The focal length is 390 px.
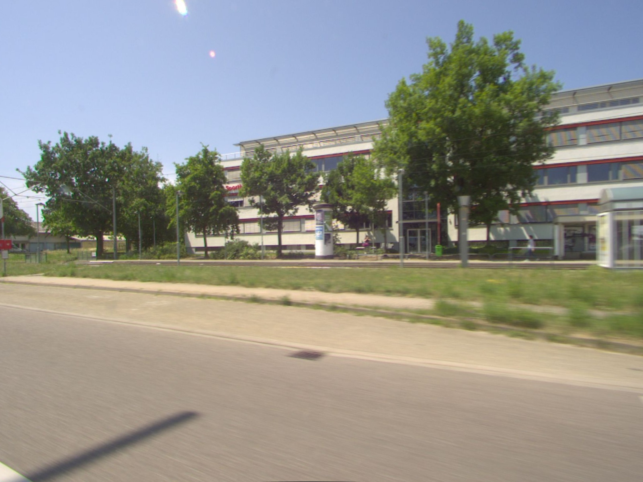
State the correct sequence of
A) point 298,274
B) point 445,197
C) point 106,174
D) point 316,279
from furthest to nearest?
point 106,174
point 445,197
point 298,274
point 316,279

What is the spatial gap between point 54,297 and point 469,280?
530 inches

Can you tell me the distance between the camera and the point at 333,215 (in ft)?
126

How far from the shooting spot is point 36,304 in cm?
1137

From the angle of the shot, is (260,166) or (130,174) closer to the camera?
(260,166)

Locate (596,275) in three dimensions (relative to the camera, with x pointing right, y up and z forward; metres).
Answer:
(9.17, -1.11, 13.48)

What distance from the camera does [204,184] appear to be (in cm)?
3763

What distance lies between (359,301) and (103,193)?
46343 millimetres

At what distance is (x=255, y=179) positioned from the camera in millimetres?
32862

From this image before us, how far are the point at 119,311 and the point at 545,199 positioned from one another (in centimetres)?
3650

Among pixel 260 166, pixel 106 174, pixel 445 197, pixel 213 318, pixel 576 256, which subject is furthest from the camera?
pixel 106 174

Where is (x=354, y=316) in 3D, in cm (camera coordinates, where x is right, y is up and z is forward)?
(71, -157, 848)

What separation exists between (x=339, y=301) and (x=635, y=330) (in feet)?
18.7

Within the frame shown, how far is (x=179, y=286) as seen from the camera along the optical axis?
44.0 ft

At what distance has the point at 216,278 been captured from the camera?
14.7 metres

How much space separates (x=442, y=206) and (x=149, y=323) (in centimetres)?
2377

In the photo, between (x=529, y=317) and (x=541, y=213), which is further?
(x=541, y=213)

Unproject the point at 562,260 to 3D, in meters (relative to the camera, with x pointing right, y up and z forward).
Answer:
(15.01, -1.21, 25.06)

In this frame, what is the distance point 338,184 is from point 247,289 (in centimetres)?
2678

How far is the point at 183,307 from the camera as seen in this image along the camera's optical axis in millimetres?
9929

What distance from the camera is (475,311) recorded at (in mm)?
7546

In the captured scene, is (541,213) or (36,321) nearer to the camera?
(36,321)

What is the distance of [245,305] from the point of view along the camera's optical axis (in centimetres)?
1011
